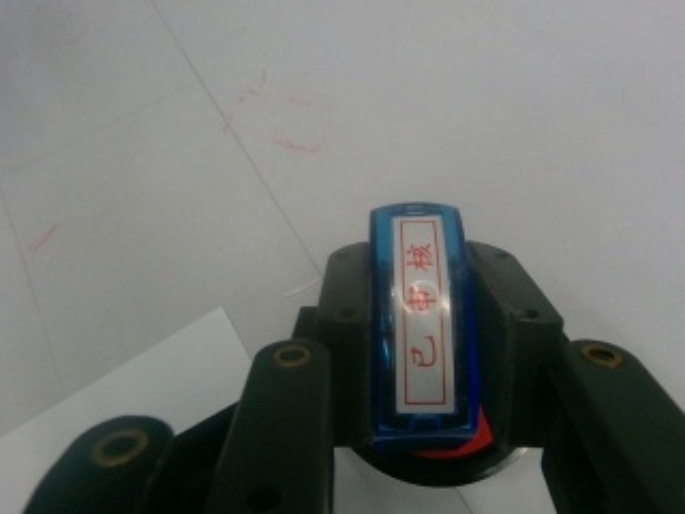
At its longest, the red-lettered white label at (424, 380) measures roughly 3.9 cm.
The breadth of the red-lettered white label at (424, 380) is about 1.0 cm.
